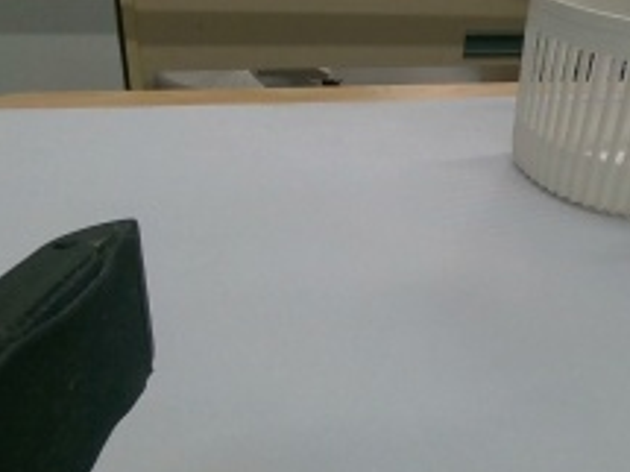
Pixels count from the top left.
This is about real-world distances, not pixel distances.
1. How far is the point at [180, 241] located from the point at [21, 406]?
About 23.0 centimetres.
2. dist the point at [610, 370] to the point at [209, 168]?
About 22.9 centimetres.
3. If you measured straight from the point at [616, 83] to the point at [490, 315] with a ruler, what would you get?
About 13.1 centimetres.
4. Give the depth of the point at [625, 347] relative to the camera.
About 23.2 centimetres.
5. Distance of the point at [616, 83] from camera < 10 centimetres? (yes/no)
No.
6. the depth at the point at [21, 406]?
About 6.5 centimetres.
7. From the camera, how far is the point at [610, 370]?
About 22.2 centimetres.
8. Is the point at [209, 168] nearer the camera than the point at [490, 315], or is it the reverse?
The point at [490, 315].
